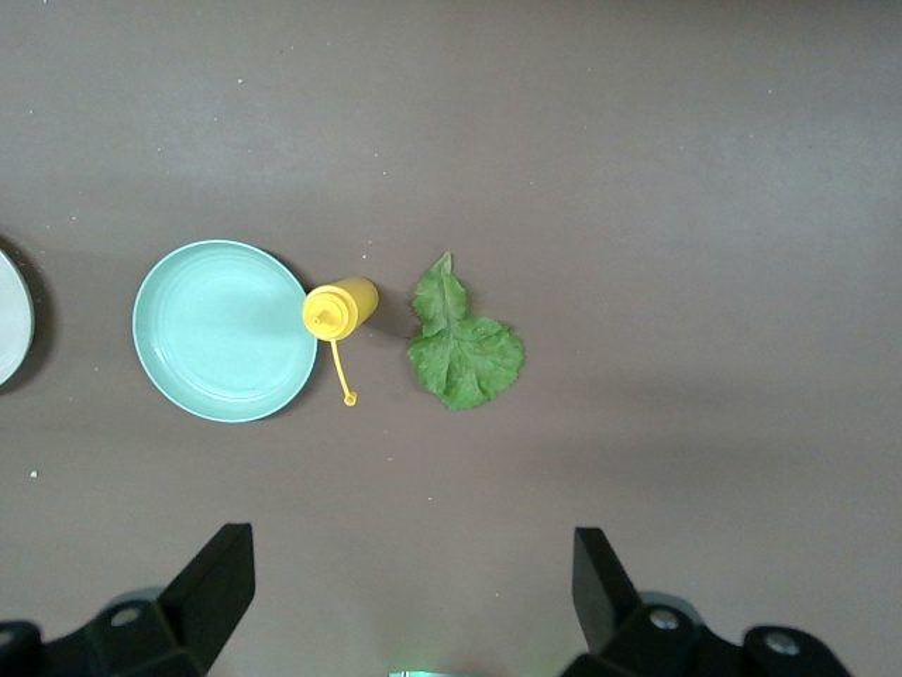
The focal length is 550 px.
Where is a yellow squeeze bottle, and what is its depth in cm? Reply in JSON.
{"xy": [340, 306], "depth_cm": 45.0}
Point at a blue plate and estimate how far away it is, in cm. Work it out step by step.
Location: (223, 342)
Endpoints: (201, 241), (244, 420)
Span in the image = √((244 − 201)² + (420 − 241)²) = 184 px
Actual span ≈ 19.9 cm
Distance from the camera = focal length × actual span ÷ span in the image = 550 × 19.9 ÷ 184 = 59.5 cm
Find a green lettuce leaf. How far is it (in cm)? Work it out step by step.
Location: (468, 358)
Endpoints: (416, 295), (497, 393)
Span in the image = √((497 − 416)² + (393 − 295)²) = 127 px
Actual span ≈ 14.1 cm
Distance from the camera = focal length × actual span ÷ span in the image = 550 × 14.1 ÷ 127 = 61.1 cm
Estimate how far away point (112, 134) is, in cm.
56.6
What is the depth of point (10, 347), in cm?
59.9
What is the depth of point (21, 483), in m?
0.643
